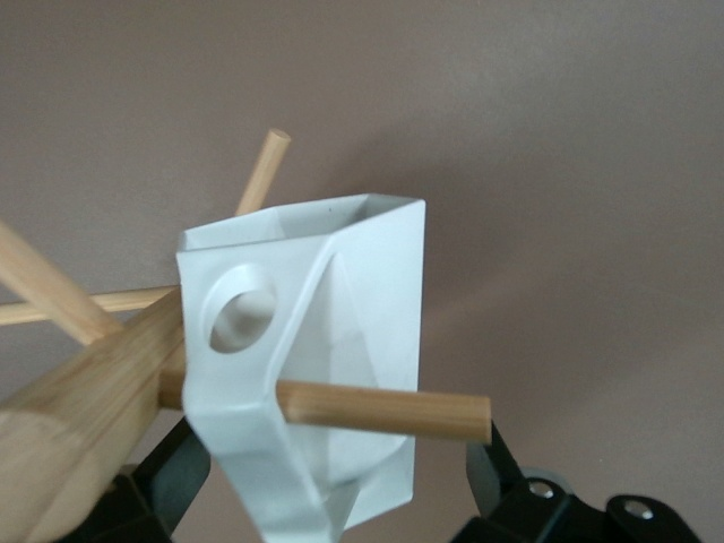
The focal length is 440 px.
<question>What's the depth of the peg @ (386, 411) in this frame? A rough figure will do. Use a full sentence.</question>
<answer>The peg @ (386, 411) lies at roughly 0.09 meters from the camera.</answer>
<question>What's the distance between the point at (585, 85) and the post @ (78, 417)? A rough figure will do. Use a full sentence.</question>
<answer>The distance of the point at (585, 85) from the post @ (78, 417) is about 0.43 meters.</answer>
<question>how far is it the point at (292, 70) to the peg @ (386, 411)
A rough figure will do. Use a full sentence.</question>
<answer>The distance of the point at (292, 70) from the peg @ (386, 411) is about 0.32 meters.</answer>
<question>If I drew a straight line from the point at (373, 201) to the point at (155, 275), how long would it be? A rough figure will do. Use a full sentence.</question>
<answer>The distance of the point at (373, 201) from the point at (155, 275) is about 0.27 meters.</answer>
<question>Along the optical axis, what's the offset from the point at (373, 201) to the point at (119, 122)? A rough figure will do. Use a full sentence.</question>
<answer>Along the optical axis, the point at (119, 122) is offset behind the point at (373, 201) by 0.19 meters.</answer>
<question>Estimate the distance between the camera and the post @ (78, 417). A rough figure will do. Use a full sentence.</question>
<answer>The distance from the camera to the post @ (78, 417) is 0.08 meters.</answer>
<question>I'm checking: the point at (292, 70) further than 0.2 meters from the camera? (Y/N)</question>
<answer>Y</answer>
